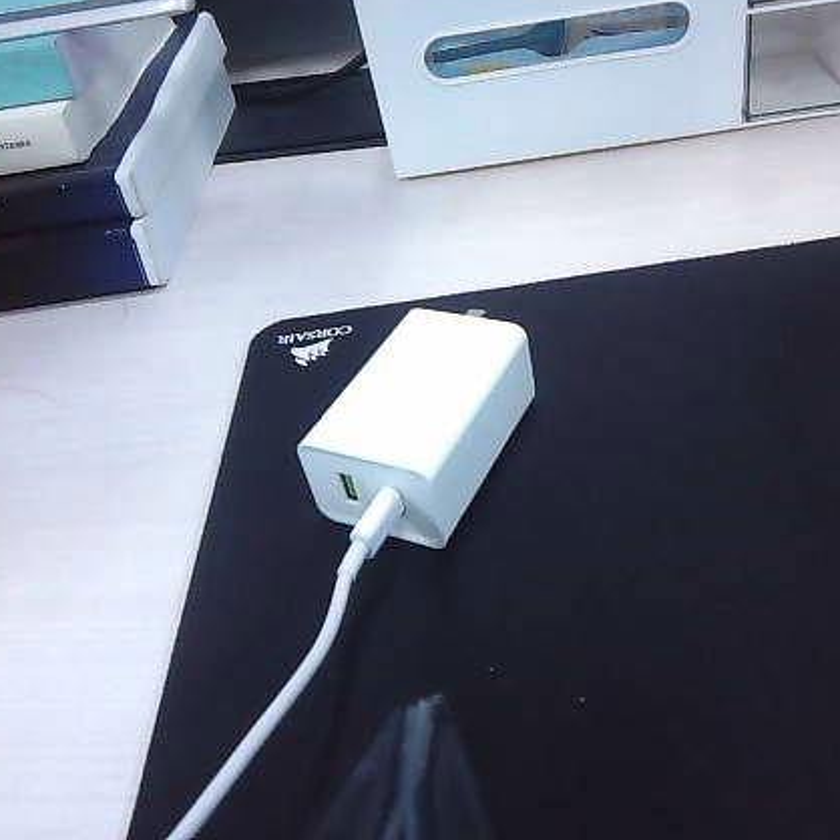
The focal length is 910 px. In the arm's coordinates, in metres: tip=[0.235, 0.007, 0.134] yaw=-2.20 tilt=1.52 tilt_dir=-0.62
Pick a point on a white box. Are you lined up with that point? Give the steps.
White box: at (539, 17)
Where the gripper would land if lowered vertically: below the image
Offset right in the image ≈ 0.014 m
Offset up in the image ≈ 0.364 m
Image right, in the arm's axes = (cos(yaw), sin(yaw)) = (cos(-2.20), sin(-2.20)) = (-0.589, -0.808)
Image up, in the arm's axes = (-sin(yaw), cos(yaw)) = (0.808, -0.589)
Move = offset right × image right + offset up × image up = 0.014 × (-0.589, -0.808) + 0.364 × (0.808, -0.589) = (0.286, -0.226) m
New position = tip + move = (0.235, 0.007) + (0.286, -0.226) = (0.521, -0.219) m
Distance to move = √(0.286² + (-0.226)²) = 0.365 m
Lined up (within 0.02 m)? 0.365 ≥ 0.02, so no
